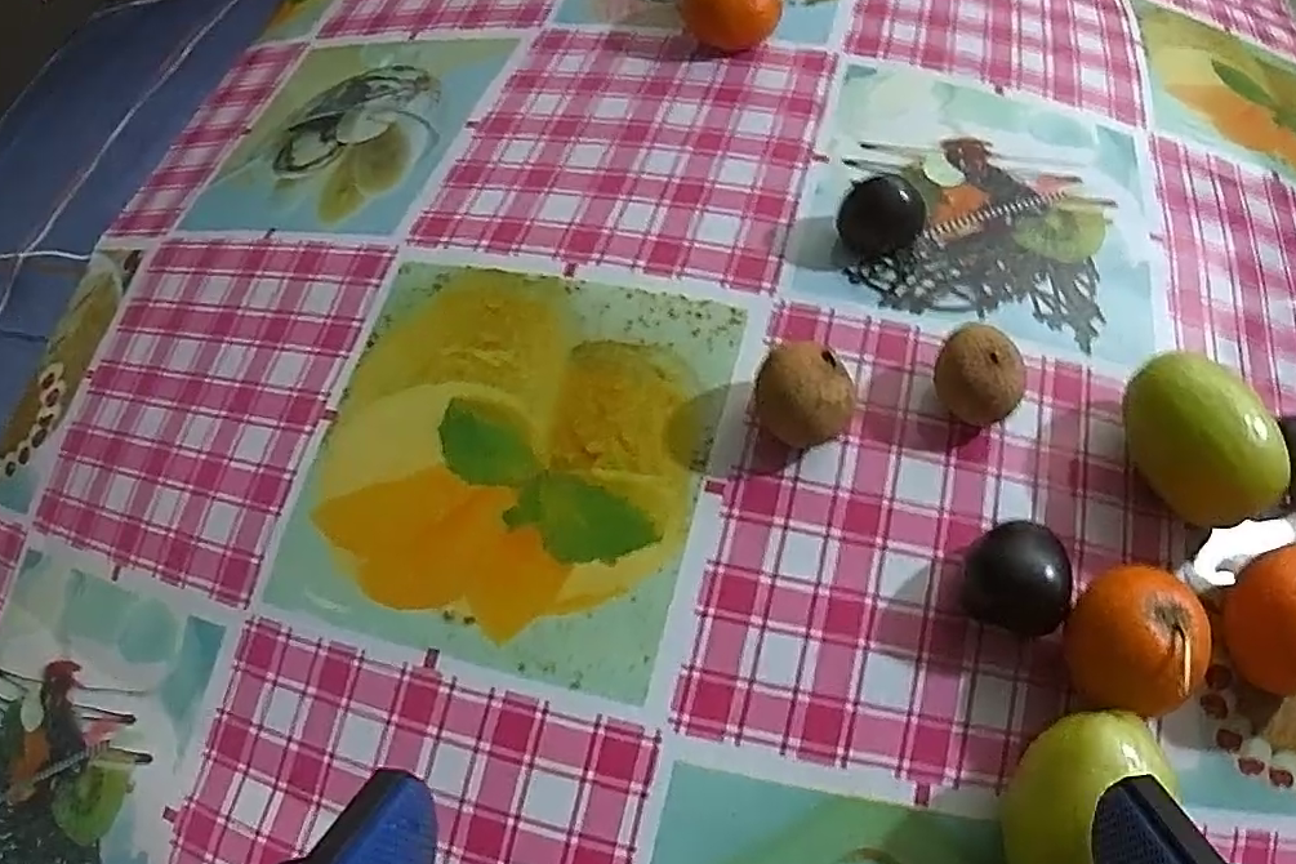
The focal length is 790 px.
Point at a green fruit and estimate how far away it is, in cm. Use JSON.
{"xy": [1206, 441], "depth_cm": 17.2}
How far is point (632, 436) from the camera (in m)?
0.21
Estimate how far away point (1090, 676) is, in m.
0.17
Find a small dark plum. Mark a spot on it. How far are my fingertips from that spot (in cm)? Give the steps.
Where the fingertips would meet: pixel (756, 749), depth ~ 13.1 cm
Small dark plum: pixel (1019, 574), depth ~ 17.4 cm
Ahead = object depth - fingertip depth = 17.4 - 13.1 = 4.3 cm
Right of the fingertips ~ 6.0 cm
Down from the fingertips ~ -2.8 cm
Straight-line distance = sqrt(ahead**2 + right**2 + down**2) = sqrt(4.3**2 + 6.0**2 + (-2.8)**2) = 7.9 cm
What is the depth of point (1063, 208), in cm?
23.6
